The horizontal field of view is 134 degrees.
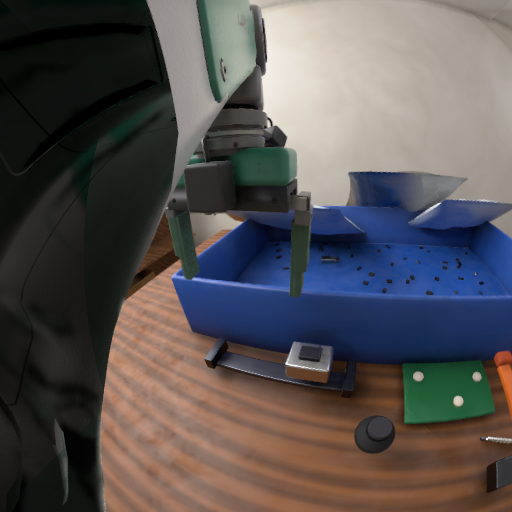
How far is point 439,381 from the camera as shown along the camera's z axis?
0.25m

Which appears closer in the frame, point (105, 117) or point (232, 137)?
point (105, 117)

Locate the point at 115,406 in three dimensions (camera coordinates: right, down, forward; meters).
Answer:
(-0.297, 0.318, 0.319)

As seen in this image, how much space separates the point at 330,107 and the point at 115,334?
1.51m

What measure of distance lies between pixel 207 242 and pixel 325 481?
1.11 metres

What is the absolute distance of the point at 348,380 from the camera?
0.974 feet

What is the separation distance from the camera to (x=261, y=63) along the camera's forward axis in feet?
0.40

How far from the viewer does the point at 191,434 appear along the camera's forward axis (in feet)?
0.91

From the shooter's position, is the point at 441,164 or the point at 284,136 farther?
the point at 441,164

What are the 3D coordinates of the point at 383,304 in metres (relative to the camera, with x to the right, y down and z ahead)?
(0.199, 0.076, 0.297)

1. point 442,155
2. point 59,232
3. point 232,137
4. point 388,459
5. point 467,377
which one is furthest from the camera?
point 442,155

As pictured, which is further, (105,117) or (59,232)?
(105,117)

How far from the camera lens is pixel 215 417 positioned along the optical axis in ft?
1.02

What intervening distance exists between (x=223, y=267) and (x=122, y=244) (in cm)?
63.2

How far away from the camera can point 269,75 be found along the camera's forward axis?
1073 millimetres

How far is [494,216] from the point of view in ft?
1.46

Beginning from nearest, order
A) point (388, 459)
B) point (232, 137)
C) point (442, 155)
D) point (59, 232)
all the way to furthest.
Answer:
point (59, 232), point (232, 137), point (388, 459), point (442, 155)

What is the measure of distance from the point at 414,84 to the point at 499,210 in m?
0.92

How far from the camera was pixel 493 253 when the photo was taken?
441 mm

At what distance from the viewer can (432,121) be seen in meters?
0.82

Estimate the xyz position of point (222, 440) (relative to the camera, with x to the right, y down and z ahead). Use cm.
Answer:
(-5.5, 30.3, 26.8)

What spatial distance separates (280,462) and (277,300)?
0.904 ft

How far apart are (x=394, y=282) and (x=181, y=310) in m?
0.65
